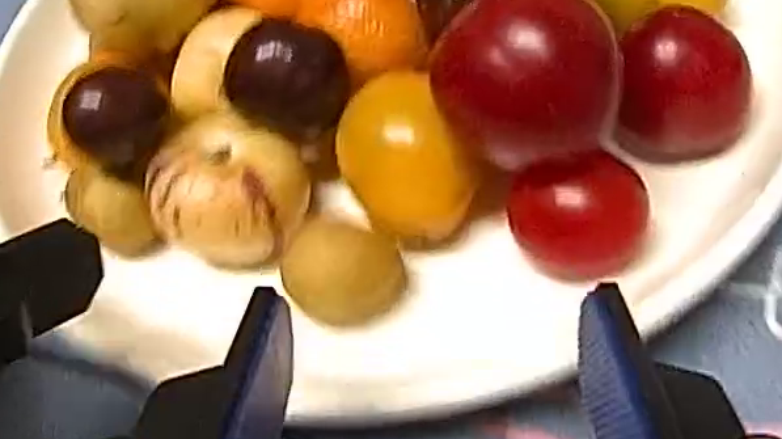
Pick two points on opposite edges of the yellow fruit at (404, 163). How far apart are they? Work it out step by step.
Real span: about 4.2 cm
Edges: (363, 87), (446, 239)
Span in the image = sqrt((446 - 363)^2 + (239 - 87)^2) = 173 px
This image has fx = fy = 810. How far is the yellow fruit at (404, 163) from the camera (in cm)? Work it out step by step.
Distance = focal length * real span / span in the image = 810 * 4.2 / 173 = 19.7 cm
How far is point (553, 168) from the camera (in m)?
0.181
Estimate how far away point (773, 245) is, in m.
0.192
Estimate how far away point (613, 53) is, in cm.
16.6
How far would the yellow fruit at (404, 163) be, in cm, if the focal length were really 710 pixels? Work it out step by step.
Distance = focal length * real span / span in the image = 710 * 4.2 / 173 = 17.2 cm
